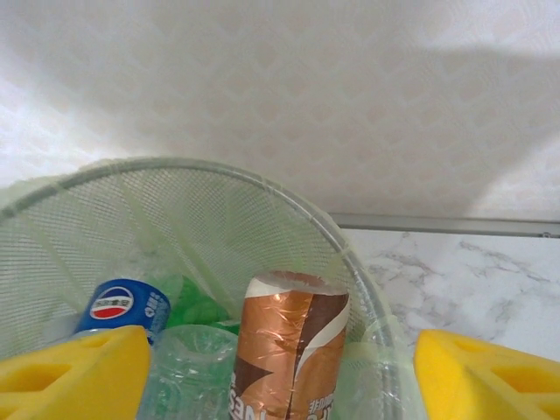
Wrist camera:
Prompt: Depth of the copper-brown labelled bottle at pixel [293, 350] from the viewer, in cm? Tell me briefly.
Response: Around 16.8 centimetres.

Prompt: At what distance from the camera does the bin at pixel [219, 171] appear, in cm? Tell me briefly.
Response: Somewhere near 23.4 centimetres.

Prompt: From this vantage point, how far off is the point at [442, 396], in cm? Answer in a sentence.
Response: That's 7.9 centimetres.

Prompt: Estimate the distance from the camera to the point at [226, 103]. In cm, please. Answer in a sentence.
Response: It's about 40.2 centimetres away.

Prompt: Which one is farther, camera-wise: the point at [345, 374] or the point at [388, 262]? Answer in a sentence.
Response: The point at [388, 262] is the farther one.

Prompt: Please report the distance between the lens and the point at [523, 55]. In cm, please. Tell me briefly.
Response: Roughly 33.6 centimetres from the viewpoint.

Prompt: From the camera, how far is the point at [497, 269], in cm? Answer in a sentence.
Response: The point at [497, 269] sits about 49.9 centimetres away.

